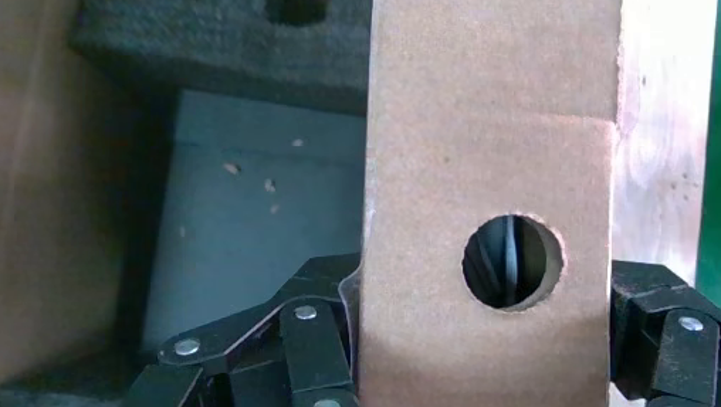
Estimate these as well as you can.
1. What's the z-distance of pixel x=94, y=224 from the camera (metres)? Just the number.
0.469
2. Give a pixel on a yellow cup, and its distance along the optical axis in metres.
not in frame
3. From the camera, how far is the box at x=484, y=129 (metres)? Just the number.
0.121
